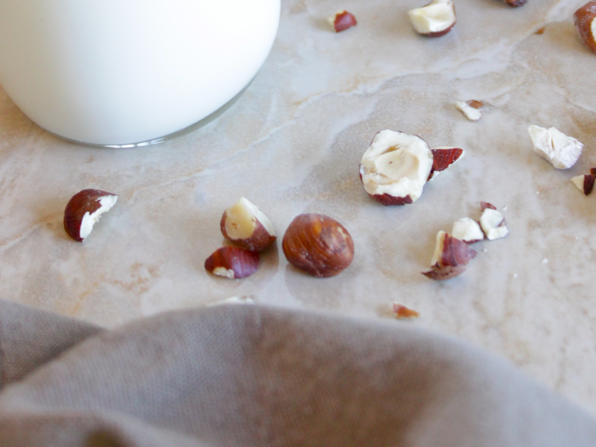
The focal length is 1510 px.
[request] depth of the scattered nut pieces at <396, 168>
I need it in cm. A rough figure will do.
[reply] about 29 centimeters
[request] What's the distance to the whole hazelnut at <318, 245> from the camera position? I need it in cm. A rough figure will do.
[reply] about 27 centimeters
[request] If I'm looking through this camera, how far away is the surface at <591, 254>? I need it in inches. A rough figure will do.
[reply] about 11 inches
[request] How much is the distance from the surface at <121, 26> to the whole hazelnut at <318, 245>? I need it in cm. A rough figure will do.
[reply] about 5 centimeters
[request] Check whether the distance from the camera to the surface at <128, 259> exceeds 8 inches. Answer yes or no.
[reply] yes
